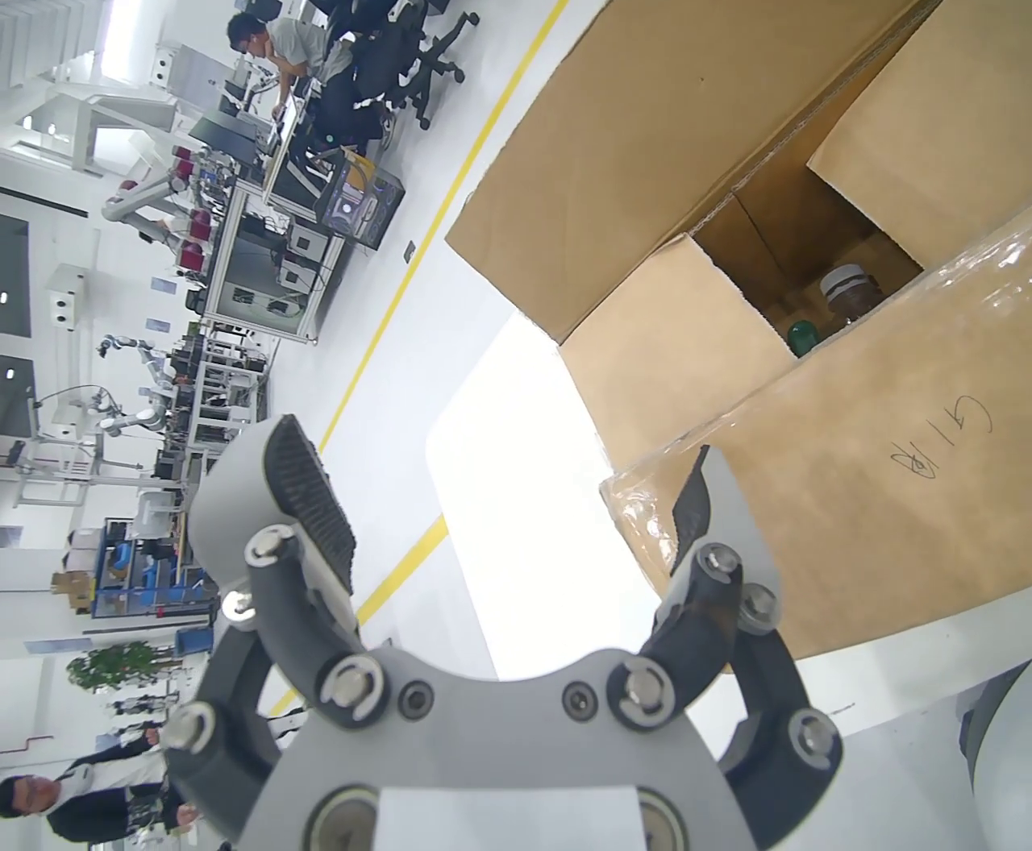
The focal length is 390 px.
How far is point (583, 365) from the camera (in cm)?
29.5
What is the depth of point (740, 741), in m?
0.069
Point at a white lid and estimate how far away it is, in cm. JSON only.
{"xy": [842, 277], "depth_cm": 27.9}
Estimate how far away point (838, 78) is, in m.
0.187
